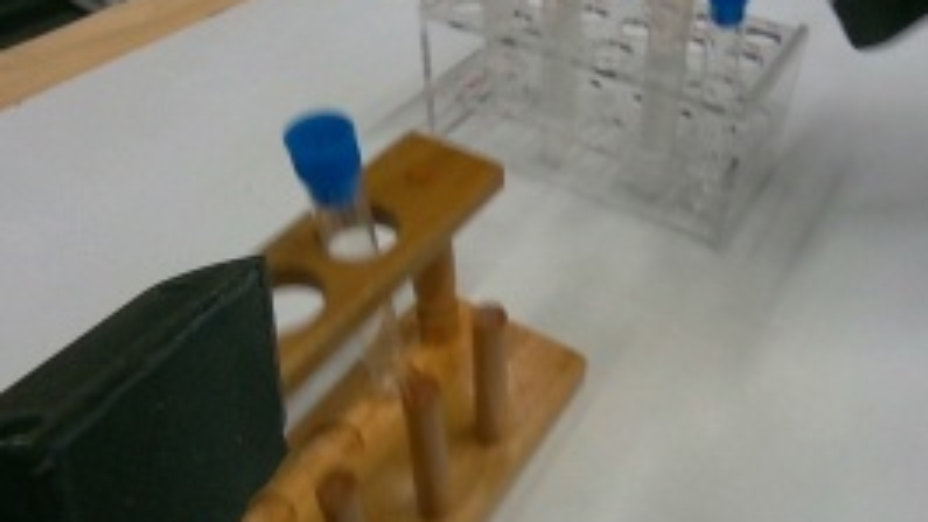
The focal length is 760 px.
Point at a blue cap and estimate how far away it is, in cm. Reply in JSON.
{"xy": [320, 134], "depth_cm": 17.5}
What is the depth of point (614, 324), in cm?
30.0
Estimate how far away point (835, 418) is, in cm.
27.1
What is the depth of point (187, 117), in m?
0.384
